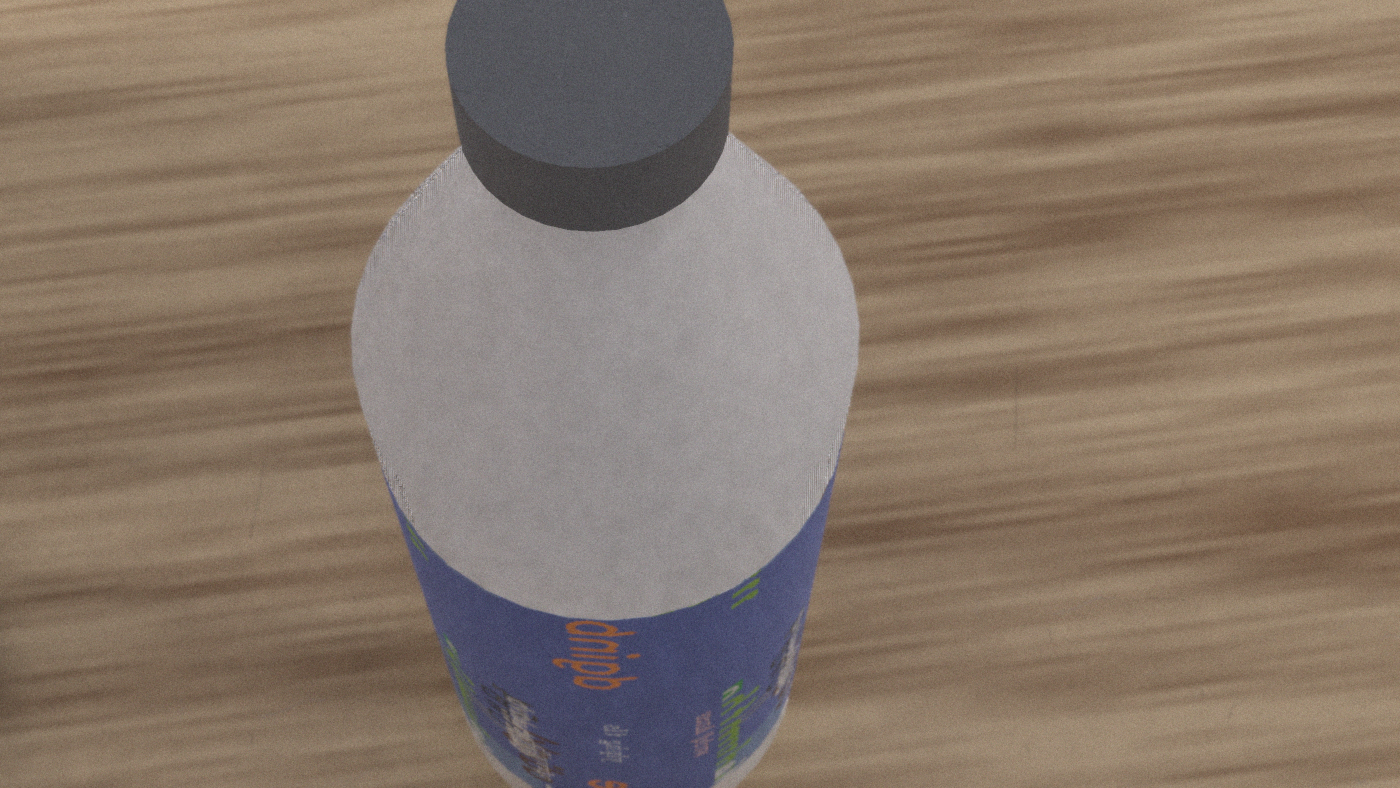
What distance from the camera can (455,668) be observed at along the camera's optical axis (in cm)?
34.0

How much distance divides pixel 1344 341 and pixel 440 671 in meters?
0.208

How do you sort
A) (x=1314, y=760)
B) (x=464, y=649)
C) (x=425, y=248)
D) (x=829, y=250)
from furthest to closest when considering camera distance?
1. (x=1314, y=760)
2. (x=464, y=649)
3. (x=829, y=250)
4. (x=425, y=248)

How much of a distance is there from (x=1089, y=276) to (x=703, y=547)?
0.695ft

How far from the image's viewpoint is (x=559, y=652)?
0.939ft

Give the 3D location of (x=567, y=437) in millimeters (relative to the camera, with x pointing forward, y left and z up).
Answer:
(238, 16, -5)

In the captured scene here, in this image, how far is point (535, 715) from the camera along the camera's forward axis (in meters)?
0.323

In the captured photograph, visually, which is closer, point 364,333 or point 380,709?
point 364,333

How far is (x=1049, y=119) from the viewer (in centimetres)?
45.8

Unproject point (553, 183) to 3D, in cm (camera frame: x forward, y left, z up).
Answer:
(20.3, 1.5, 2.2)

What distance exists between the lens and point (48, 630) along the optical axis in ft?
1.319

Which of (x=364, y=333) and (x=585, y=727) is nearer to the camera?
(x=364, y=333)

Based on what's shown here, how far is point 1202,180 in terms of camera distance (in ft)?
1.481

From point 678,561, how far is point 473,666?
7.7cm

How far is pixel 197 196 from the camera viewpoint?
1.460ft

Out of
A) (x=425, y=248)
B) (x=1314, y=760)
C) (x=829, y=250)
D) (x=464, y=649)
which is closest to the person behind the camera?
(x=425, y=248)

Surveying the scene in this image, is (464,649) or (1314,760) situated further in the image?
(1314,760)

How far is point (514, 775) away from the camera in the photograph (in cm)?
37.7

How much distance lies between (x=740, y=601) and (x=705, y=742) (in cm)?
6.9

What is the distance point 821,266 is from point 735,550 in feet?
0.127

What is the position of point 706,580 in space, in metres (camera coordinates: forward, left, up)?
(0.265, -0.001, -0.025)

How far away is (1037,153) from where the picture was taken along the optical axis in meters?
0.454

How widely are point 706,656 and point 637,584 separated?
4.2cm
